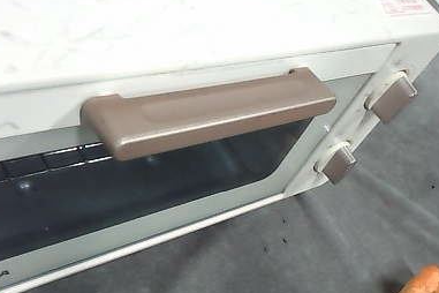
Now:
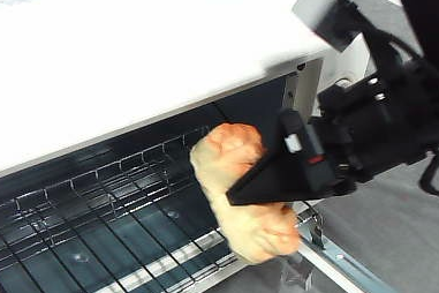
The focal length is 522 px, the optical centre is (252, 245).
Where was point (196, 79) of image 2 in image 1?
[263, 30]
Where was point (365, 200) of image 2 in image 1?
[351, 196]
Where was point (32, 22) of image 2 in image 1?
out of view
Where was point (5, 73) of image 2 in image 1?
out of view
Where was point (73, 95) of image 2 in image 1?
[107, 4]
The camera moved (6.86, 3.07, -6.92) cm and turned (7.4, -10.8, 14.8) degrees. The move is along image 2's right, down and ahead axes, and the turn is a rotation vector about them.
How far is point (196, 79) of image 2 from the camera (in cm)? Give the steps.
Same point in image 1: (263, 30)
Lens distortion: small
Without the rotation = (263, 30) rotated by (-7.4, 10.8, -14.8) degrees = (314, 94)
Disparity in x = 314 - 196 = 118 px
Pixels from centre = 314 - 252 = 62 px
Depth = (focal length · move right - pixels from centre · move ahead) / disparity = (522 · 6.86 - 62 · (-6.92)) / 118 = (3580.92 - (-429.04)) / 118 = 4009.96 / 118 = 34.0 cm
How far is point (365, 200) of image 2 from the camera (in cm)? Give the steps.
Same point in image 1: (351, 196)
Lens distortion: small
Without the rotation = (351, 196) rotated by (-7.4, 10.8, -14.8) degrees = (448, 224)
Disparity in x = 448 - 365 = 83 px
Pixels from centre = 448 - 252 = 196 px
Depth = (focal length · move right - pixels from centre · move ahead) / disparity = (522 · 6.86 - 196 · (-6.92)) / 83 = (3580.92 - (-1356.32)) / 83 = 4937.24 / 83 = 59.5 cm
